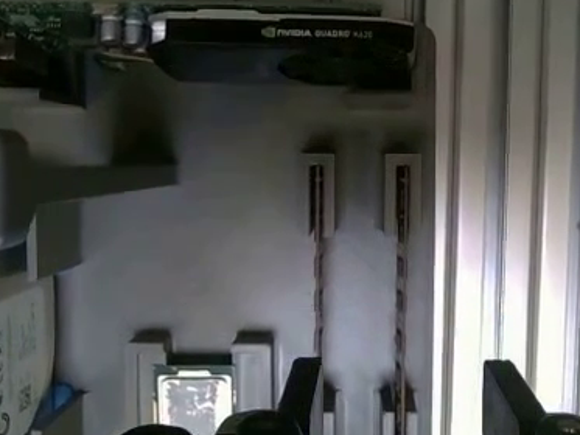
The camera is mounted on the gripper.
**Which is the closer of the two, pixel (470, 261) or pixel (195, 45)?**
Pixel (195, 45) is in front.

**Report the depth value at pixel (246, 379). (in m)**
Close to 0.279 metres.

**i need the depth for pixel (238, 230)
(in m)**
0.282 metres from the camera.

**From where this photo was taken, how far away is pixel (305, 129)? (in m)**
I'd say 0.275 metres.

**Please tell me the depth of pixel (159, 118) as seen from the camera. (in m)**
Maybe 0.281 metres.

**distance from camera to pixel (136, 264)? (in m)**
I'd estimate 0.288 metres.

